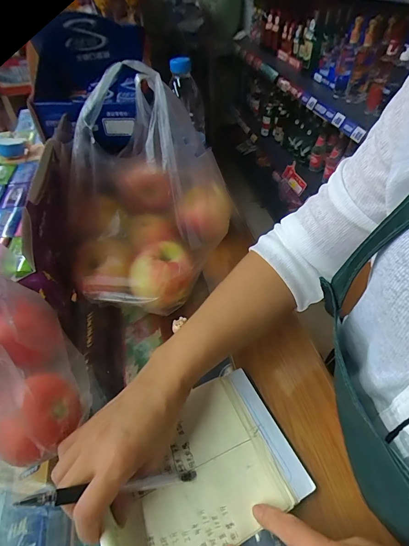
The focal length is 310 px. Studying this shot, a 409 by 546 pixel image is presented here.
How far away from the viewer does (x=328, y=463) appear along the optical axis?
29.8 centimetres

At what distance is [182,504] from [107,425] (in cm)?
9.7

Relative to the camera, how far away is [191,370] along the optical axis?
0.946ft

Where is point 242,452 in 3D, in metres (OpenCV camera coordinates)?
(0.036, 0.170, 0.297)

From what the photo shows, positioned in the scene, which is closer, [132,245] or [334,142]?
[132,245]

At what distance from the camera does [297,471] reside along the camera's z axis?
0.940 ft

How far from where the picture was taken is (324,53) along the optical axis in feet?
5.009

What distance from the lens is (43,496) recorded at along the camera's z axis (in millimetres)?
219

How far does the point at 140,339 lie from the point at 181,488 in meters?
0.255

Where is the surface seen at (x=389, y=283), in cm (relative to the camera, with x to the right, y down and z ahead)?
(10.8, 0.6, 18.3)

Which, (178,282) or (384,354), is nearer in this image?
(384,354)

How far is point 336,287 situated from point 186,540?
237mm

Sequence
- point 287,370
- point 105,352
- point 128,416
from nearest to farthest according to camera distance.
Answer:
point 128,416
point 287,370
point 105,352

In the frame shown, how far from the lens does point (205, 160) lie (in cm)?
43.2

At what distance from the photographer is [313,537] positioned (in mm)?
222

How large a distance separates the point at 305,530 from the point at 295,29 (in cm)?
216.0

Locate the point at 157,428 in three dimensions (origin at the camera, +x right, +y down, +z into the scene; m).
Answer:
(-0.038, 0.127, 0.257)

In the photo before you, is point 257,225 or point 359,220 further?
point 257,225

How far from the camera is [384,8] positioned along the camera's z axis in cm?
118.3

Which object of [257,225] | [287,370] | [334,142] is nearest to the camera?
[287,370]

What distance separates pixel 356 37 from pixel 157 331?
1452mm

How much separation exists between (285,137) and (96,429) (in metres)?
2.005

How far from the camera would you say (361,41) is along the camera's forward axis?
48.71 inches
